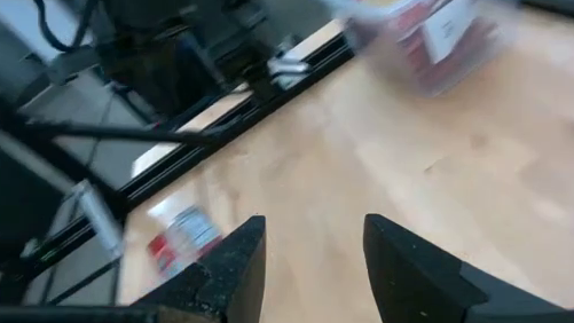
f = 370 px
Need depth of point (116, 76) from the camera. Measure in mm. ~378 millimetres
Point (399, 210) — depth? Measure in mm. ~402 millimetres
Which sits closer to the camera, point (25, 252) or point (443, 261), in this frame? point (443, 261)
how far away is point (249, 255) from the camera in this shot
Measure in mm. ~76 millimetres
the depth at point (277, 223)? Measure in mm. ~483 millimetres
distance from camera to point (413, 160)? Measure in mm. ~437 millimetres
